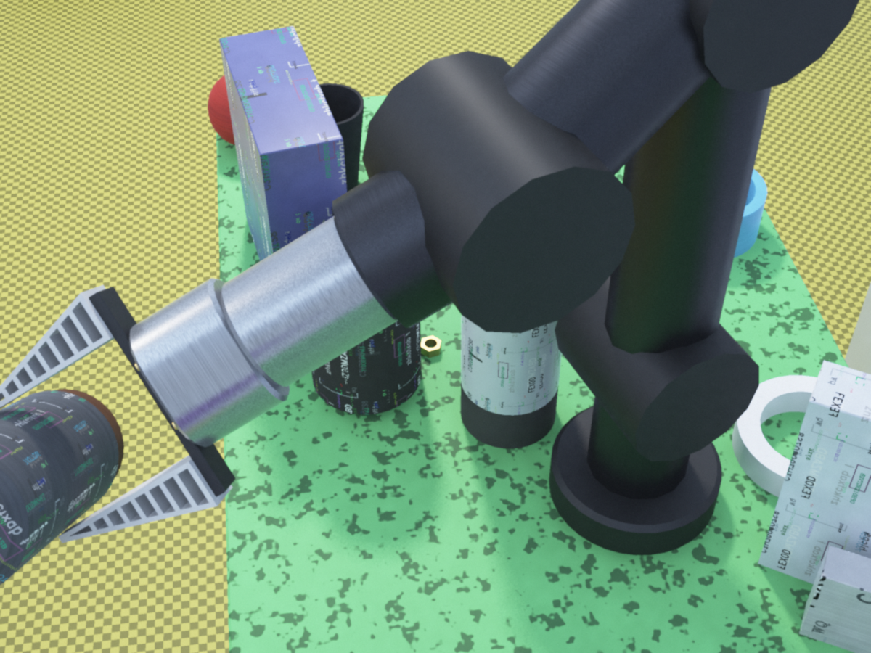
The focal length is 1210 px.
Query: Is the nut at (x=430, y=342) or is the jar at (x=51, y=469) the farther one from the camera? Return JSON.
Result: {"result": "nut"}
Query: Determine the distance from the box at (x=281, y=137) to the nut at (x=430, y=342). I need it in centimeters. Return JSON.
Result: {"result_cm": 22.2}
Query: what is distance of the box at (x=281, y=137) to the camera
I need it in centimeters. Return JSON.
Result: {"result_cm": 90.5}
Query: From where the camera is, is point (x=144, y=94) the more distant one compared to point (x=756, y=250)? Return JSON.
Result: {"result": true}
Query: how much deeper in the frame is point (x=101, y=215) than point (x=62, y=382)
I need it in centimeters. Return JSON.
Result: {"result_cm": 30.1}
